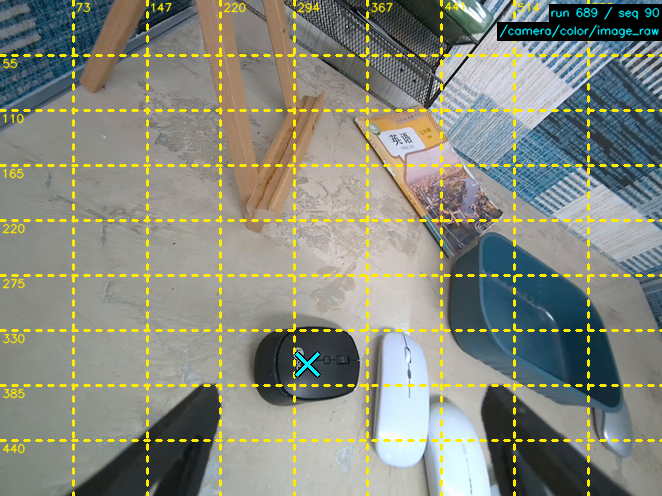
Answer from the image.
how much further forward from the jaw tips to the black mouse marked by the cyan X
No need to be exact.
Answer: About 10 cm
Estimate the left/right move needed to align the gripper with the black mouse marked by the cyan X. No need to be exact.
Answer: Left: 4 cm
